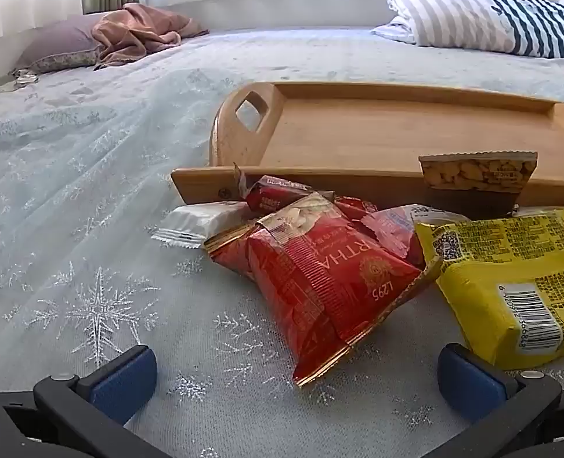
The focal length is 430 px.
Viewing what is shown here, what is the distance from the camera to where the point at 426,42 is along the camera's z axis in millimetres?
1056

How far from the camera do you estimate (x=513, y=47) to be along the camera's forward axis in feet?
3.464

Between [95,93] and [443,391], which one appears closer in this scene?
[443,391]

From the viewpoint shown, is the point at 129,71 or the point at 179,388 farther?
the point at 129,71

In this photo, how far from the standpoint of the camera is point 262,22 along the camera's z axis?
1.596 metres

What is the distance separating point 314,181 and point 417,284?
0.112 m

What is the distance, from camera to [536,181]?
8.56 inches

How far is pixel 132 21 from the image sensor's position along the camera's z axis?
3.935 feet

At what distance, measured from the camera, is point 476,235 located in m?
0.163

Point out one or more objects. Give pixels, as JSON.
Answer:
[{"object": "snacks", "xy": [419, 264]}]

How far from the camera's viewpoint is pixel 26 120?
1.391ft

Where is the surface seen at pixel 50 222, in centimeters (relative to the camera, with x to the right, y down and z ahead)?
(-13.7, -0.5, 23.1)

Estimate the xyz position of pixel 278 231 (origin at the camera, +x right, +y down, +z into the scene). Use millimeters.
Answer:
(-1, 1, 165)

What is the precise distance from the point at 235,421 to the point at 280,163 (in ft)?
0.669

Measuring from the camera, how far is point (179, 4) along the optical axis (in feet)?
5.172

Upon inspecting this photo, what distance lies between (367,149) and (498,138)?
12.7 cm

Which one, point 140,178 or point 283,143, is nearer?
point 140,178

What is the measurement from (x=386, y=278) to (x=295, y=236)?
38 millimetres
